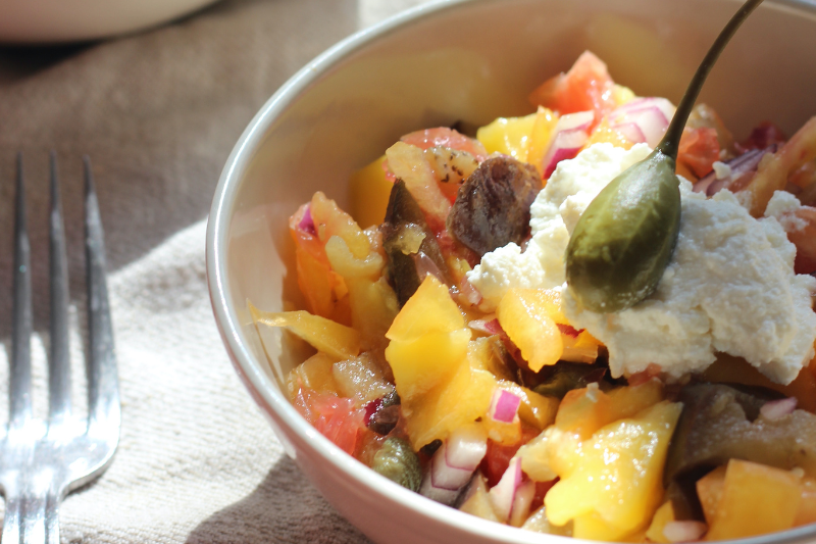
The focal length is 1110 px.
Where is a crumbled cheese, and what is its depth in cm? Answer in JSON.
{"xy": [553, 223], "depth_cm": 17.2}
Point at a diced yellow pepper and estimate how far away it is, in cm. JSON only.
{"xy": [612, 475], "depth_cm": 14.6}
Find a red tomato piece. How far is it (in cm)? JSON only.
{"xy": [446, 141], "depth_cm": 19.4}
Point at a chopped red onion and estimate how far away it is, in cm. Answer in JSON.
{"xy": [736, 171], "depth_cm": 18.5}
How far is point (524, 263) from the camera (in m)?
0.168
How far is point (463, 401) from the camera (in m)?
0.157
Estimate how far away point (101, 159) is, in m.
0.242
